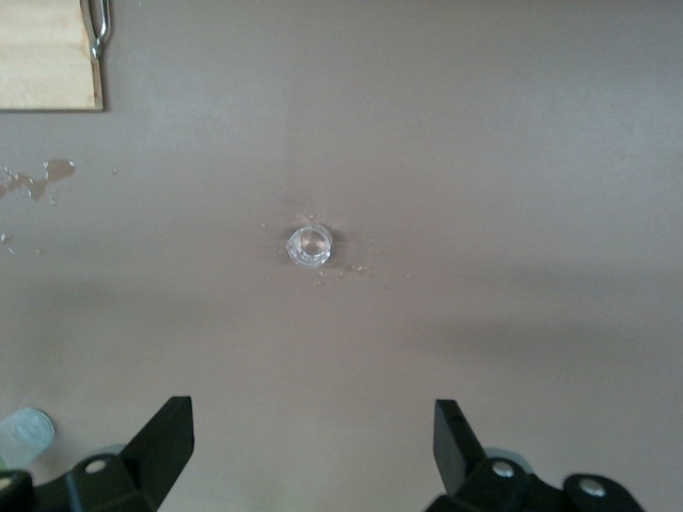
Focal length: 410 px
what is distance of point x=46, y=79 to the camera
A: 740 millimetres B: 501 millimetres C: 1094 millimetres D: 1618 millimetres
B
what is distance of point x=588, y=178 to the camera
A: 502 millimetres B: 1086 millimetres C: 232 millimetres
A
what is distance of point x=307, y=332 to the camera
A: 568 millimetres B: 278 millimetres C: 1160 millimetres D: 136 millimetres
A
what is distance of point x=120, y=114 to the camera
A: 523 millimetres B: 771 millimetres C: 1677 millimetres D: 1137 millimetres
A
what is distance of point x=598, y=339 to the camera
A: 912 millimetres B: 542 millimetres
B
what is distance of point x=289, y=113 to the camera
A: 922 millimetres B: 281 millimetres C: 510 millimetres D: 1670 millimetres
C
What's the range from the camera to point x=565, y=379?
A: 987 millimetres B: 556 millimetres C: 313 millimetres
B
